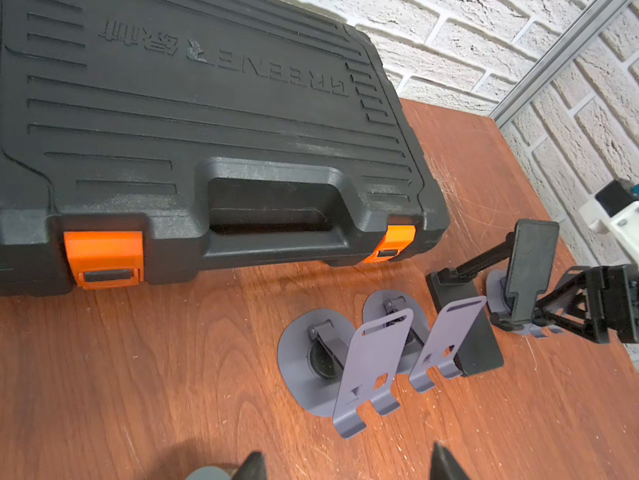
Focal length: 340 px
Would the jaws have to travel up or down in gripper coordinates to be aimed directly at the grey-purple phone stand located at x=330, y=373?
Move down.
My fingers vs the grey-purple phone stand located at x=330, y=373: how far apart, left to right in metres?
About 0.018 m to the left, I think.
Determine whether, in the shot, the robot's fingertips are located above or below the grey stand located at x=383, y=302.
The robot's fingertips appear below the grey stand located at x=383, y=302 in the shot.
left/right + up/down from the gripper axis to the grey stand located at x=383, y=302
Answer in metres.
Go 0.033 m to the right and 0.097 m down.
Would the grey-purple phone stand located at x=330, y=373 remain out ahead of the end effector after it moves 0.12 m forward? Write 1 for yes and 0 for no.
1
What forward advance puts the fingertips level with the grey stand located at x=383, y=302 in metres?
Estimated 0.232 m.
